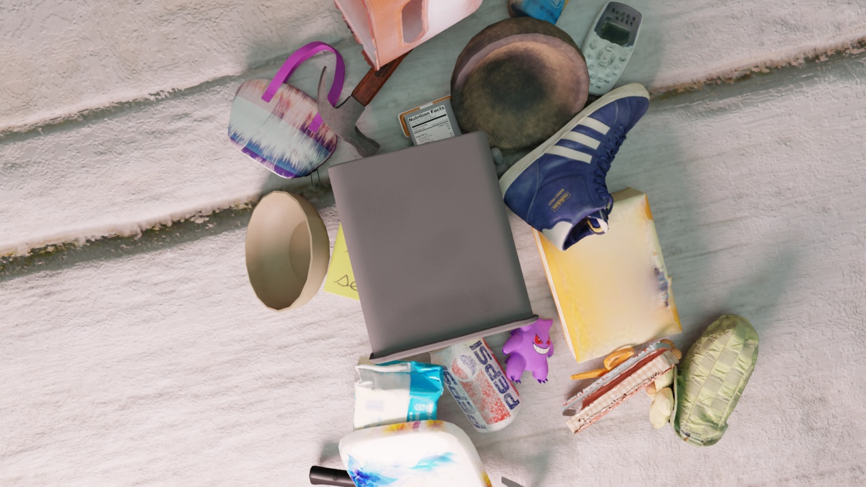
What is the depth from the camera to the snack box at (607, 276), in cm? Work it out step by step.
Edge pixels: (614, 193), (658, 339)
Real size parallel to the image plane ≈ 20.1 cm
Size in the image = √((658 − 614)² + (339 − 193)²) = 152 px
Focal length ≈ 620 px
Depth = focal length × real size / size in the image = 620 × 20.1 / 152 = 82.0 cm
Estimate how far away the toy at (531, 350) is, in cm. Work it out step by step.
Edge pixels: (539, 318), (539, 382)
Real size parallel to the image plane ≈ 8.8 cm
Size in the image = 382 − 318 = 64 px
Depth = focal length × real size / size in the image = 620 × 8.8 / 64 = 85.2 cm
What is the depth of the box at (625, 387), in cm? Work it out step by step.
Edge pixels: (566, 423), (677, 350)
Real size parallel to the image plane ≈ 17.7 cm
Size in the image = √((677 − 566)² + (423 − 350)²) = 133 px
Depth = focal length × real size / size in the image = 620 × 17.7 / 133 = 82.5 cm
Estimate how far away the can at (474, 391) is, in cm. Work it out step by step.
Edge pixels: (453, 345), (506, 426)
Real size parallel to the image plane ≈ 13.2 cm
Size in the image = √((506 − 453)² + (426 − 345)²) = 97 px
Depth = focal length × real size / size in the image = 620 × 13.2 / 97 = 84.4 cm
